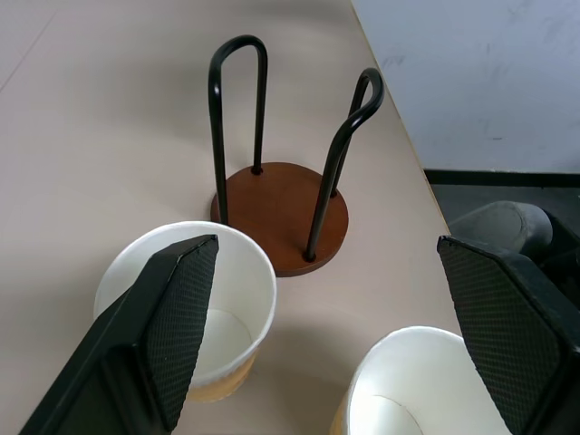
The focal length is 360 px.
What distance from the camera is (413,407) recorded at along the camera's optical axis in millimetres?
200

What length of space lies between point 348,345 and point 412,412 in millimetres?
52

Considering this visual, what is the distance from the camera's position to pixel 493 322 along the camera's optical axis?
0.076 meters

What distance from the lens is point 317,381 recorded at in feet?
0.691

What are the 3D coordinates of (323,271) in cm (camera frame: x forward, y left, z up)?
(25.7, -2.3, -3.7)

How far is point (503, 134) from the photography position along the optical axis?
97.6 cm

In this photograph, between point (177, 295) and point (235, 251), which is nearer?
point (177, 295)

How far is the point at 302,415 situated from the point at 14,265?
21.3 cm

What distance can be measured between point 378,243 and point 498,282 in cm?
20.4

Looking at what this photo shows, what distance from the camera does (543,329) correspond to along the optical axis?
62mm

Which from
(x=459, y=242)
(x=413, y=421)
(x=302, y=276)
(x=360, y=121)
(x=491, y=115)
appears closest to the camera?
(x=459, y=242)

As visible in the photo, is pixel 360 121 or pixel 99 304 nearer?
pixel 99 304

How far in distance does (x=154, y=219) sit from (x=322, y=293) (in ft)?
0.449

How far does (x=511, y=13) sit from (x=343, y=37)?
0.560 m

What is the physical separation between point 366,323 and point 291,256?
6.9 cm

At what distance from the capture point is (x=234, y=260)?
0.181 meters

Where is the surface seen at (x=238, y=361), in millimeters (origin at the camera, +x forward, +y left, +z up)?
(131, 20, -53)

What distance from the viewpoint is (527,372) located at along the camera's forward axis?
66 millimetres

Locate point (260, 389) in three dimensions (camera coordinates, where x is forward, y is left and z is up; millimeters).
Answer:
(203, 18, -98)

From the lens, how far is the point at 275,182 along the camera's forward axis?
293 mm

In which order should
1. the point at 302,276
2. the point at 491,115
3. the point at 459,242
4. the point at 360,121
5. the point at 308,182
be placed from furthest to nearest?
the point at 491,115 → the point at 308,182 → the point at 302,276 → the point at 360,121 → the point at 459,242

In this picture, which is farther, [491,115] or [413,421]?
[491,115]

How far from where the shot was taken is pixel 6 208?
26.2 centimetres
